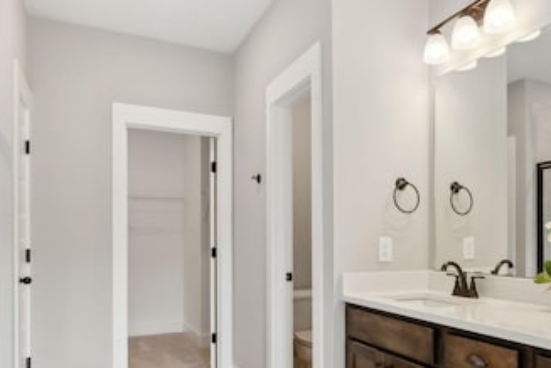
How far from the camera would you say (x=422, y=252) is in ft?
7.68

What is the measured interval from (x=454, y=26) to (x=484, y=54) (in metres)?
0.23

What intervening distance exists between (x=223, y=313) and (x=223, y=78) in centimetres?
190

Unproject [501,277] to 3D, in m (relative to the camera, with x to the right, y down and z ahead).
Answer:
(1.04, 0.43, 1.96)

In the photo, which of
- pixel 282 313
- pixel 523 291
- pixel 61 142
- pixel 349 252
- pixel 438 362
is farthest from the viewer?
pixel 61 142

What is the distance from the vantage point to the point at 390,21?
2.44 m

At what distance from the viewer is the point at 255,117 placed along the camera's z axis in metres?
3.41

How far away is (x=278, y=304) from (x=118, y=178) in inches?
59.9

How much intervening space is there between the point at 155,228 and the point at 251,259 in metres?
2.85

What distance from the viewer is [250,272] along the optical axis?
333cm

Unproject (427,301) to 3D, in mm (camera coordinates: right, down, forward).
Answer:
(731, 564, 2070)

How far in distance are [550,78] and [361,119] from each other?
842 mm

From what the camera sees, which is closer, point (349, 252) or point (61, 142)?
point (349, 252)

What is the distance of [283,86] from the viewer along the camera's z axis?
2.87 meters

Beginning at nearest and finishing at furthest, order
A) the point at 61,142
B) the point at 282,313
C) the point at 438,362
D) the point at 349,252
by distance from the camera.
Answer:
1. the point at 438,362
2. the point at 349,252
3. the point at 282,313
4. the point at 61,142

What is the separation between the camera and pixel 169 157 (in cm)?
593

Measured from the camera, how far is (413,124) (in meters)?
2.40

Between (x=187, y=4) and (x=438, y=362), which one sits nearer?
(x=438, y=362)

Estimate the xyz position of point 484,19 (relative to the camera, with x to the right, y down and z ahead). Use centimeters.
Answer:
(95, -73, 208)

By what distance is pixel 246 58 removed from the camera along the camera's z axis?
3.66 m

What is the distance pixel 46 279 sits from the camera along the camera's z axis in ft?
10.8

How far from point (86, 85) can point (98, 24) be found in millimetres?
436
